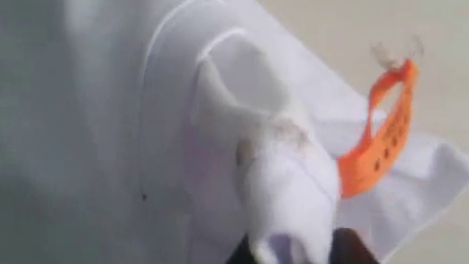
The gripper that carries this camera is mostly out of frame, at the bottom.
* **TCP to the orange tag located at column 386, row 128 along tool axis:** 20 cm
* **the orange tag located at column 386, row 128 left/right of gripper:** Right
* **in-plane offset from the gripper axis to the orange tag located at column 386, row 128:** 6 cm right, 5 cm down
